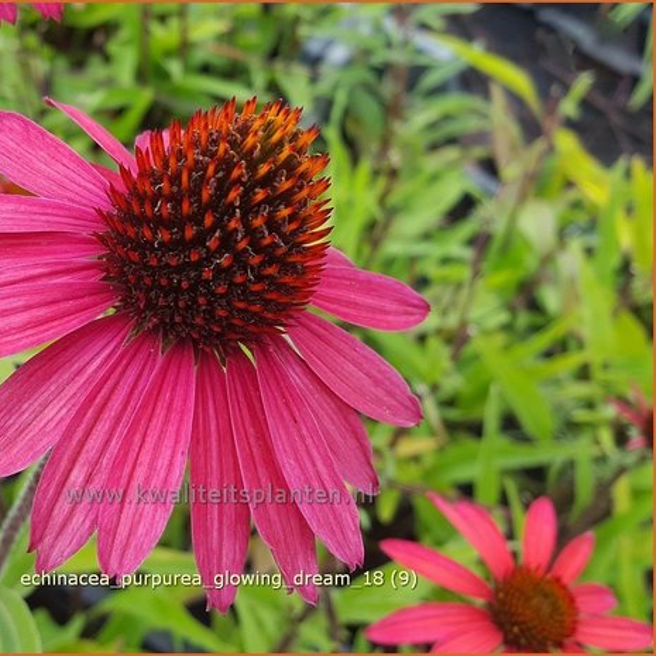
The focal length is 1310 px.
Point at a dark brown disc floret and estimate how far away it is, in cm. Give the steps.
Location: (219, 226)
Opposite edges: (157, 330), (289, 107)
Span in pixels = sqrt((289 - 157)**2 + (330 - 107)**2) = 259 px
True span ~ 4.1 cm
Depth = focal length * true span / span in pixels = 1310 * 4.1 / 259 = 20.7 cm
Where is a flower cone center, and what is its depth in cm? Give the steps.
Location: (533, 611)
Opposite edges: (497, 583), (567, 638)
Span in pixels = sqrt((567 - 497)**2 + (638 - 583)**2) = 89 px
True span ~ 1.9 cm
Depth = focal length * true span / span in pixels = 1310 * 1.9 / 89 = 28.0 cm
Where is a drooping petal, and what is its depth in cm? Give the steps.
Location: (216, 483)
Opposite edges: (210, 356), (222, 610)
Span in pixels = sqrt((222 - 210)**2 + (610 - 356)**2) = 254 px
True span ~ 3.9 cm
Depth = focal length * true span / span in pixels = 1310 * 3.9 / 254 = 20.1 cm
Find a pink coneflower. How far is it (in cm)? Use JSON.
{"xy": [158, 337], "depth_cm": 20.6}
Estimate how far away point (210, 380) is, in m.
0.208
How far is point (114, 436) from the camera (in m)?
0.195
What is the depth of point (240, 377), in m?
0.210
